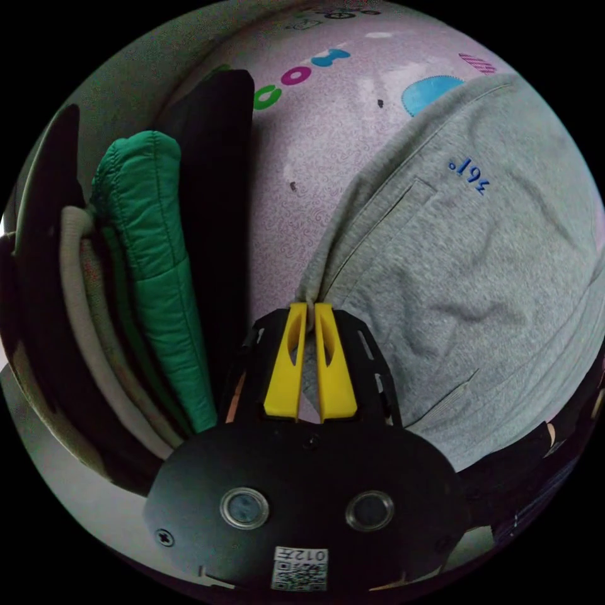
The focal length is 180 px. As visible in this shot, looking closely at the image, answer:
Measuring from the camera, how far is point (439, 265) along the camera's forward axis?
11.3 cm

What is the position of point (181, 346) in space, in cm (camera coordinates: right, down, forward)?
(-11.1, 3.5, 13.6)

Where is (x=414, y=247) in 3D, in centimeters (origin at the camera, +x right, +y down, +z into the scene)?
(8.6, -4.7, 11.9)

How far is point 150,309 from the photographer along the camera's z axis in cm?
10.7

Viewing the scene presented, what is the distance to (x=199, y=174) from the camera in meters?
0.109

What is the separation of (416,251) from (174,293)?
0.193 meters

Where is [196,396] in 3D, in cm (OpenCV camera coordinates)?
(-11.7, 9.5, 15.6)

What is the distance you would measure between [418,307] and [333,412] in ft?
0.377

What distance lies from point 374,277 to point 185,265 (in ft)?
0.507

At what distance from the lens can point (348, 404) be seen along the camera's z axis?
6.4 centimetres

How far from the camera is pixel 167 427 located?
12.9 cm

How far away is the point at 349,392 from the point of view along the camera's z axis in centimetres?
6.8

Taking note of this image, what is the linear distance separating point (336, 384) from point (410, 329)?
0.347 ft

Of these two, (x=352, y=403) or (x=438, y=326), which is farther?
(x=438, y=326)

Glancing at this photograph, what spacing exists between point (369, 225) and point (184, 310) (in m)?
0.167

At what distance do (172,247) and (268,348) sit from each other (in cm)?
10.3

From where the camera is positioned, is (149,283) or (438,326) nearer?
(149,283)

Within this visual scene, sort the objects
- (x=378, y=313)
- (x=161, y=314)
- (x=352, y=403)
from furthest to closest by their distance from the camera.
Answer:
1. (x=378, y=313)
2. (x=161, y=314)
3. (x=352, y=403)

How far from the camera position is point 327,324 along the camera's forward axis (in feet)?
0.341

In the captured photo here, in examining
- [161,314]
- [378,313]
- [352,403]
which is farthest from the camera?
[378,313]

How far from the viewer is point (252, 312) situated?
0.787ft

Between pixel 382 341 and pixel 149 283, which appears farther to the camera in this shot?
pixel 382 341

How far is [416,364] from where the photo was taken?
0.147 metres
